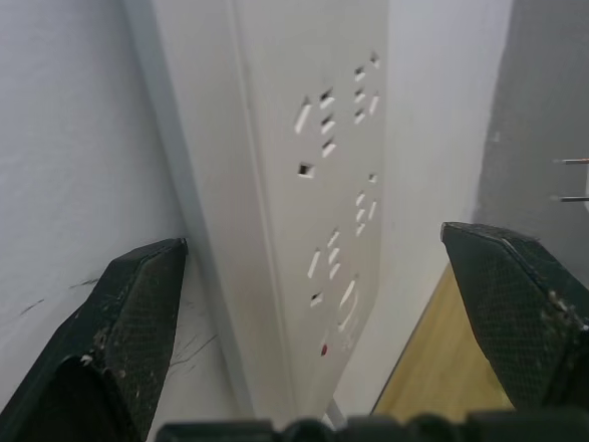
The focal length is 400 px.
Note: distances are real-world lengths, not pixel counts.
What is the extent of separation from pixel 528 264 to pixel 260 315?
63mm

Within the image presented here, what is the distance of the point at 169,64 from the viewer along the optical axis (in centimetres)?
7.5

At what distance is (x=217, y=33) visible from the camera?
0.234 ft

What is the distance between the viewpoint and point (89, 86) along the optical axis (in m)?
0.077

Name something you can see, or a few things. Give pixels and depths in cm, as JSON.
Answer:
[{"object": "strip", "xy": [305, 183], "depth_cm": 9.9}]

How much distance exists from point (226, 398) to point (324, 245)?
0.058 metres

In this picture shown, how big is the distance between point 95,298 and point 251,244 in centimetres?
3.6

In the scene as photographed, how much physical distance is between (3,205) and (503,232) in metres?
0.099

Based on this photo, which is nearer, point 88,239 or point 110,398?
point 110,398

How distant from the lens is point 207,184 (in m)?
0.088

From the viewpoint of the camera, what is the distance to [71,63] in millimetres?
74

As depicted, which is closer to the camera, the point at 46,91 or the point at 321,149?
the point at 46,91

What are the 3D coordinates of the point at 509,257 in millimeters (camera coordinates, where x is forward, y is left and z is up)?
(75, -40, -7)

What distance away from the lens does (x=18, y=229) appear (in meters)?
0.075

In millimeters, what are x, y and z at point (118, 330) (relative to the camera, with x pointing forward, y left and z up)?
(64, 29, -18)

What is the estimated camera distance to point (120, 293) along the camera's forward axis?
0.225 feet

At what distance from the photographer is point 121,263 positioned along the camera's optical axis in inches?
3.07
